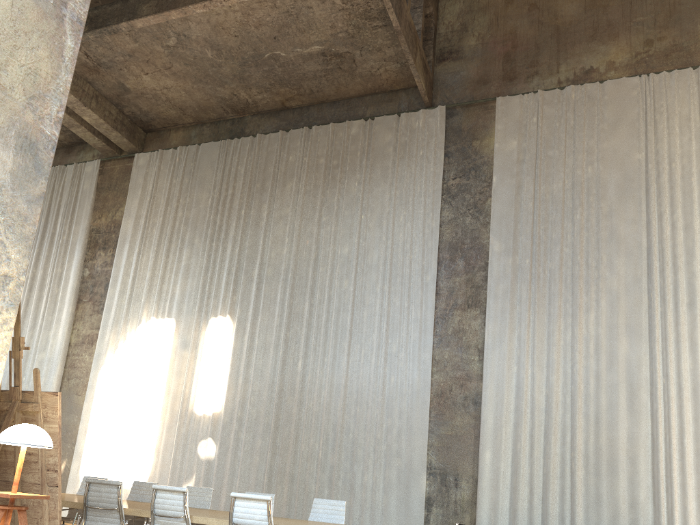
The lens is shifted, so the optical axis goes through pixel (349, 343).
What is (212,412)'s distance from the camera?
11.9 meters

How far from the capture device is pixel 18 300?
330 centimetres

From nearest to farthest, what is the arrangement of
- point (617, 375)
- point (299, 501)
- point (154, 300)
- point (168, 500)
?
point (168, 500) → point (617, 375) → point (299, 501) → point (154, 300)

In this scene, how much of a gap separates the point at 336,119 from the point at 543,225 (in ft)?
17.1

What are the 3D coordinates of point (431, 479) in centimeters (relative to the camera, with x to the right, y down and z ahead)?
(138, 231, 1020)

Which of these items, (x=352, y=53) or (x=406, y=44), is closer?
(x=406, y=44)

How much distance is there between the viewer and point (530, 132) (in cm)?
1102

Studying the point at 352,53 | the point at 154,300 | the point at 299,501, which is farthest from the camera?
the point at 154,300

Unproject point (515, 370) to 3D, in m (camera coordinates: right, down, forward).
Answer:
(2.78, 0.45, 10.07)

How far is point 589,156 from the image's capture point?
10.5 metres

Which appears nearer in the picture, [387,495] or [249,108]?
[387,495]

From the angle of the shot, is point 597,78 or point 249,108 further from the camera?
point 249,108

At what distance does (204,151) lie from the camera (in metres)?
13.9

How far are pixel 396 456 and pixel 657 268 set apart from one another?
5.25 metres

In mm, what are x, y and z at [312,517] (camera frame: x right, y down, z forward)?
(-446, 2077, 7197)

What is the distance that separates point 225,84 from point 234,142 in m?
1.23

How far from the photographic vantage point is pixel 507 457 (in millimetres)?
9730

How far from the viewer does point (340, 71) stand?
12.2m

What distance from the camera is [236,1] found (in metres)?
9.92

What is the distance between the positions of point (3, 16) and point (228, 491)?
9.28 metres

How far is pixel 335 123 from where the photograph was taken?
12.7 m

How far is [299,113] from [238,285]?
4.14 m

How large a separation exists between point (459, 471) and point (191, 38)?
9559 millimetres
